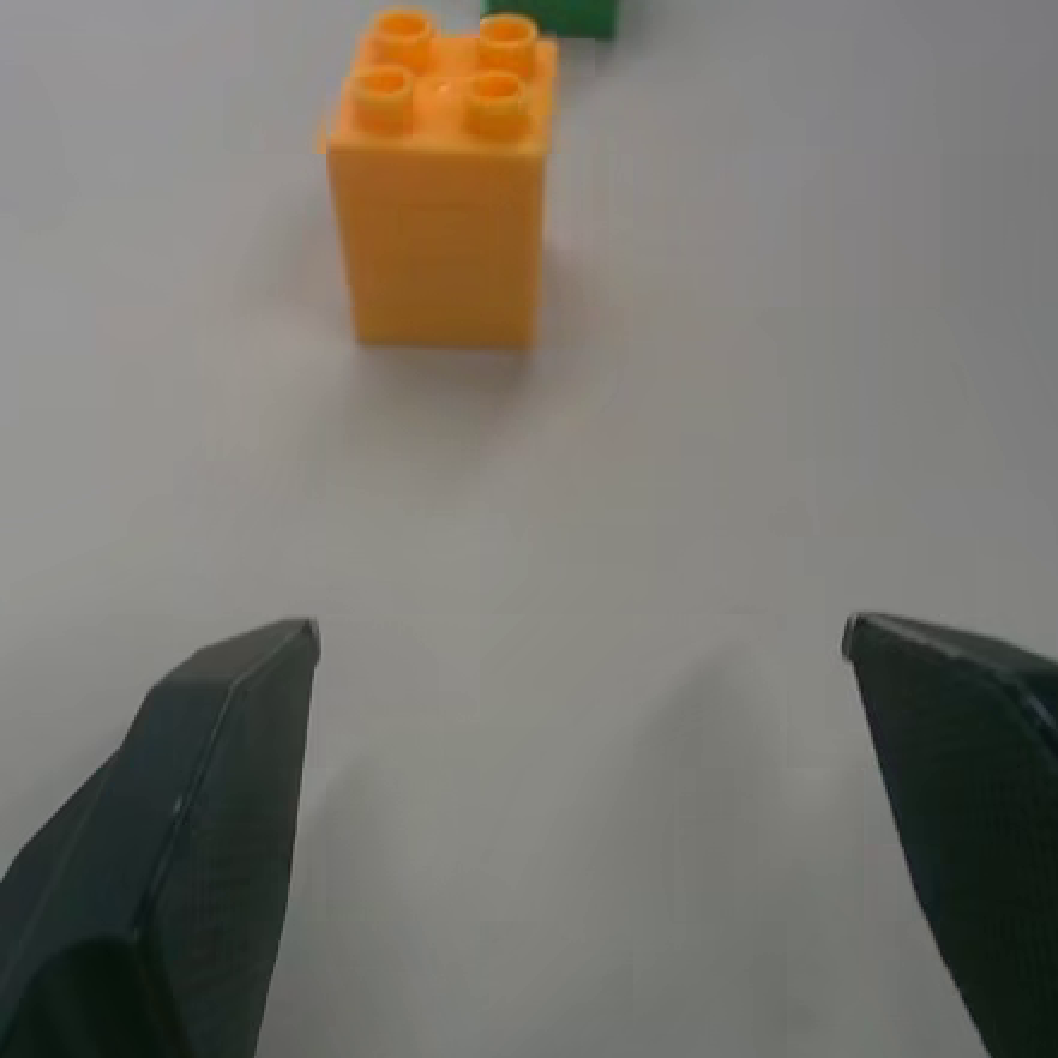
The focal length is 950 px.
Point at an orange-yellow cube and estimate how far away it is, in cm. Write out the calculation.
Pixel: (437, 176)
Edges: (327, 169), (543, 185)
Size in pixels = √((543 - 327)² + (185 - 169)²) = 217 px
Real size ≈ 3.0 cm
Depth = focal length · real size / size in pixels = 950 · 3.0 / 217 = 13.1 cm
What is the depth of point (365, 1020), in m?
0.091
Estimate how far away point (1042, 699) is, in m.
0.068
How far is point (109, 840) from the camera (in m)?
0.061
